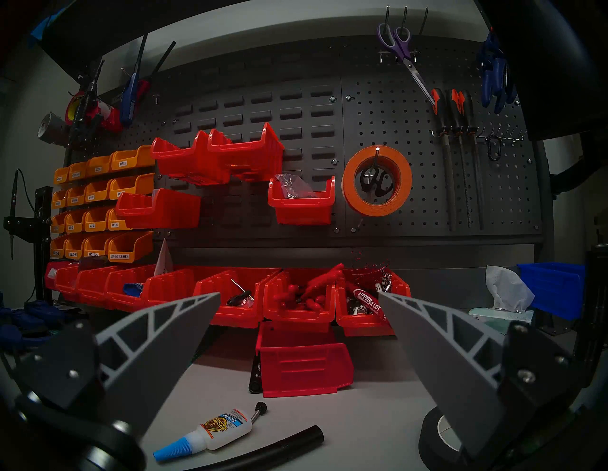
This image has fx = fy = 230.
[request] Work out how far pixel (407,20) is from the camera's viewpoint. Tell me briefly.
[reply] Pixel (407,20) lies at roughly 22.9 inches from the camera.
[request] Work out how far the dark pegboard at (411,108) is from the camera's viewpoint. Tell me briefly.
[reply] The dark pegboard at (411,108) lies at roughly 18.9 inches from the camera.
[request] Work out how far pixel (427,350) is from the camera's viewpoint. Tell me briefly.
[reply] Pixel (427,350) lies at roughly 2.9 inches from the camera.
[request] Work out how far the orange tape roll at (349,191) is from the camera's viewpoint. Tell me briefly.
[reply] The orange tape roll at (349,191) lies at roughly 15.1 inches from the camera.
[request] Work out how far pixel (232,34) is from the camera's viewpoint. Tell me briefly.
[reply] Pixel (232,34) lies at roughly 26.7 inches from the camera.
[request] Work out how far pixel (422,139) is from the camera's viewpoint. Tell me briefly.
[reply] Pixel (422,139) lies at roughly 18.7 inches from the camera.
